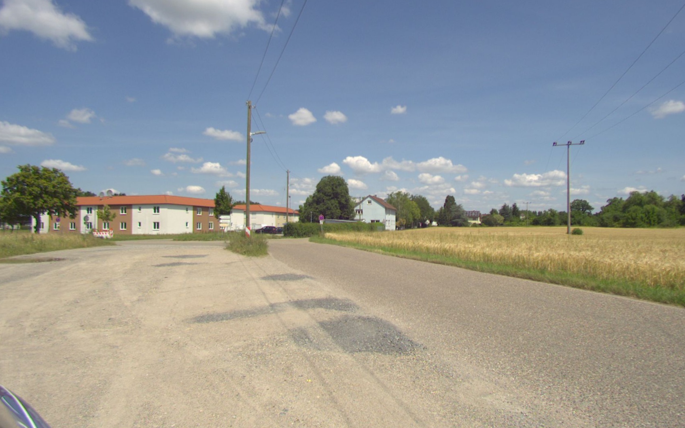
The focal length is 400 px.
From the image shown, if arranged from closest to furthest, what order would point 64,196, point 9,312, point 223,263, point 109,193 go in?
1. point 9,312
2. point 223,263
3. point 64,196
4. point 109,193

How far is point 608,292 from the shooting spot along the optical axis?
7569mm

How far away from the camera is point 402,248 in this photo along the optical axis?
19.9 metres

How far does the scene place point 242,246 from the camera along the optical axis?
2102 cm

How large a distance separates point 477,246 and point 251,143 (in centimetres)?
1387

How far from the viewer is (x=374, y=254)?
19277 mm

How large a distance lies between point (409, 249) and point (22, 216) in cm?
6127

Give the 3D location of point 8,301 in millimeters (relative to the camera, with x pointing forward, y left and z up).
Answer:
(8430, 6907, -1750)

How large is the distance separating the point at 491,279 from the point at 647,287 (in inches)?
119

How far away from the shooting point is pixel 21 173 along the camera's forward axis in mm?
54495

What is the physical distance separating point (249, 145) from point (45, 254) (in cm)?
1467

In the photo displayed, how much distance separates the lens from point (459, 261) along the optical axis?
13.2 metres

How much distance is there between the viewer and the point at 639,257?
31.9ft

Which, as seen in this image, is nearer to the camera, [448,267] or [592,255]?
[592,255]

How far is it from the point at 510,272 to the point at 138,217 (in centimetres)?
7589

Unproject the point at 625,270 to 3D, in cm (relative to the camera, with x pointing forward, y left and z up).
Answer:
(923, -654, -127)

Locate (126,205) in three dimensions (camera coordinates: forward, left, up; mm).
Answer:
(74812, 39786, 1453)

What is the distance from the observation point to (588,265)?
10.3 metres

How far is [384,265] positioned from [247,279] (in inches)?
183

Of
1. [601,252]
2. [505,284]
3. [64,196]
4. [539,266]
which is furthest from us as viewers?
[64,196]

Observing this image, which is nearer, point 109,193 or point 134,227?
point 134,227

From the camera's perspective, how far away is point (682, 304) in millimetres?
6396

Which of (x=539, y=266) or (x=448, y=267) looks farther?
(x=448, y=267)
